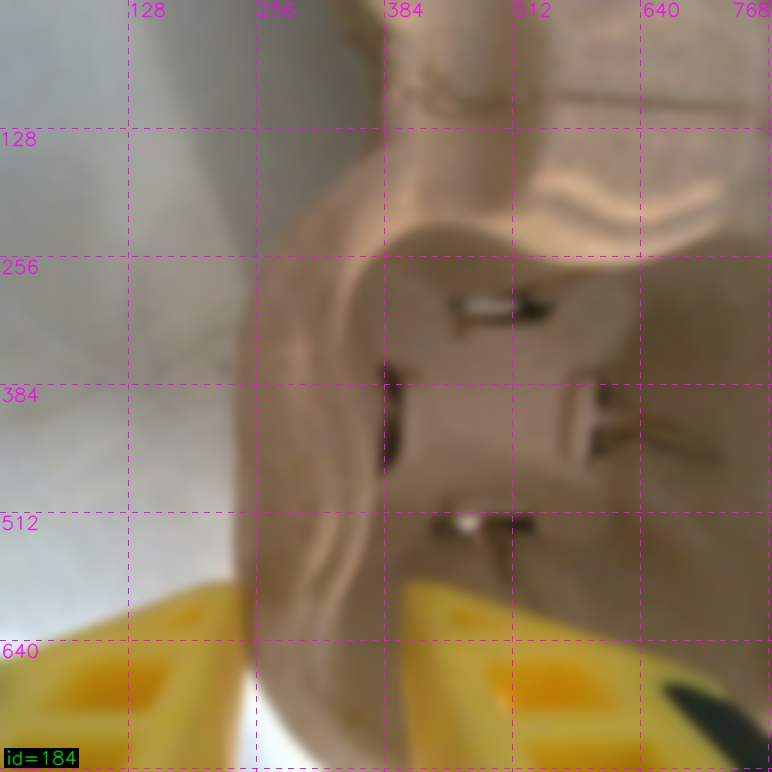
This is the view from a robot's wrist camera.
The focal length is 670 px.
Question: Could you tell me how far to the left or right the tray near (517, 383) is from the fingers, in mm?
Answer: Right: 42 millimetres

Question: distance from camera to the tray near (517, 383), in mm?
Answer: 143 millimetres

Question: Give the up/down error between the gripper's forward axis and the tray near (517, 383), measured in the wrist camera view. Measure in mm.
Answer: Up: 6 millimetres

